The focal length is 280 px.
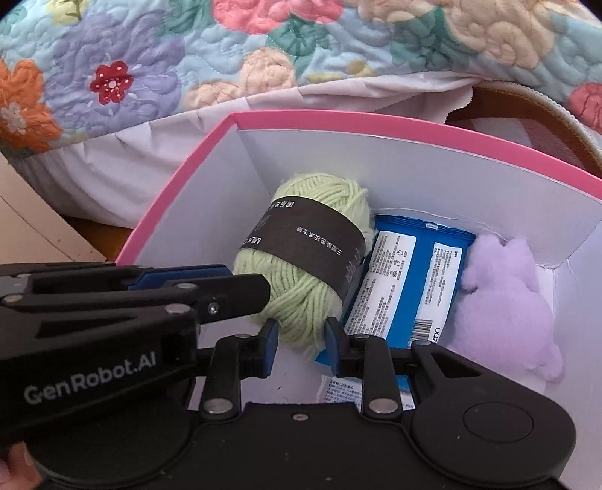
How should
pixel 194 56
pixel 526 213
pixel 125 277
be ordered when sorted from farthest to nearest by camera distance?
pixel 194 56 → pixel 526 213 → pixel 125 277

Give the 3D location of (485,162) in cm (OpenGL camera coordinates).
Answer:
(10.7, 5.6, -12.9)

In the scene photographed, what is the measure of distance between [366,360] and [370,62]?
0.193m

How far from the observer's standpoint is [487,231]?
17.4cm

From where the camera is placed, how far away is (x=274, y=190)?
25.0 centimetres

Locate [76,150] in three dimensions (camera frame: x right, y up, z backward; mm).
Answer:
(-257, 126, -226)

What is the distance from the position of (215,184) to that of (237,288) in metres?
0.108

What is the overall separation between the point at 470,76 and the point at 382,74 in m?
0.065

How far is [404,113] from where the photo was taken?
7.43 inches

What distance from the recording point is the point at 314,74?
183 mm

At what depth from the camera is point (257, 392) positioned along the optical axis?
0.185m

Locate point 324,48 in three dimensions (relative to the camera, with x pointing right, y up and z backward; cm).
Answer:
(1.9, 16.0, -16.7)

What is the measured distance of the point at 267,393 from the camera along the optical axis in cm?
18.4

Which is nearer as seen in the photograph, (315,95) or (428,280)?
(428,280)

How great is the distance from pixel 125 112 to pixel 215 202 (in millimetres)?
146

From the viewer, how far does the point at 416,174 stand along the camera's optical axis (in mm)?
165

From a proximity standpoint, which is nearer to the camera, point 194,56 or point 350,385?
point 350,385

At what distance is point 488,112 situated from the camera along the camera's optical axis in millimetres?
160

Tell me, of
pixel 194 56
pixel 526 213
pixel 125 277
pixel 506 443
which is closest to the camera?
pixel 506 443

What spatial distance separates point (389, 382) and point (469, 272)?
14.1 cm

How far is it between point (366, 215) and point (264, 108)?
0.404 feet

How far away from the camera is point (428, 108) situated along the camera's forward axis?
17.5 centimetres

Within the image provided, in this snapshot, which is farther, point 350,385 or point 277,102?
point 277,102
